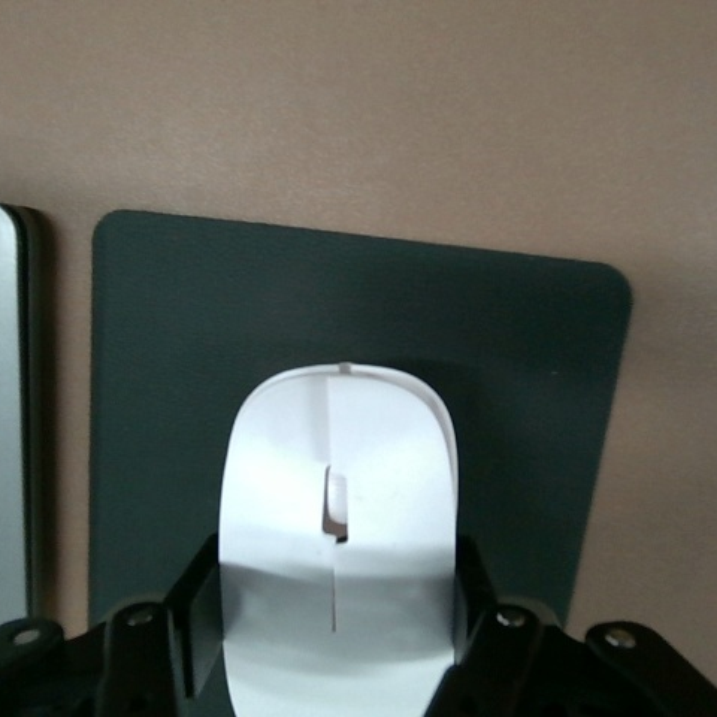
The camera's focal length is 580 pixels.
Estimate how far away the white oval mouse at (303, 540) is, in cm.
14.4
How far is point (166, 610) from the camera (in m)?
0.119
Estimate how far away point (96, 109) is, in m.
0.169
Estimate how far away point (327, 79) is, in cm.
16.0
